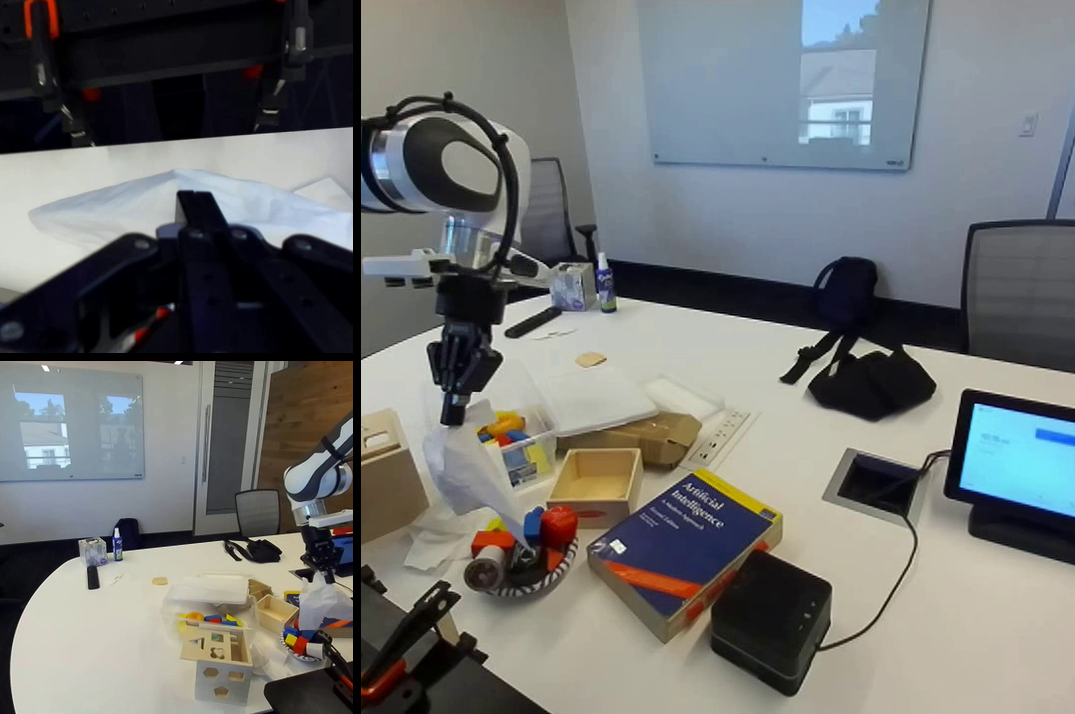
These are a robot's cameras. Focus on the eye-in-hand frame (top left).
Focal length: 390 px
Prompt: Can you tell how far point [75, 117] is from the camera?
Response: 36.5 centimetres

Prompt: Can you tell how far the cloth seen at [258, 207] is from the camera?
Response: 21.4 centimetres

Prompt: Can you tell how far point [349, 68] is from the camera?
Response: 132.2 centimetres

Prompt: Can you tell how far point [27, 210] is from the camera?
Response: 46.1 centimetres

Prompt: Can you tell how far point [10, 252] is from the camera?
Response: 45.3 centimetres

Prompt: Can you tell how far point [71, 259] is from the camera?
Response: 45.3 centimetres

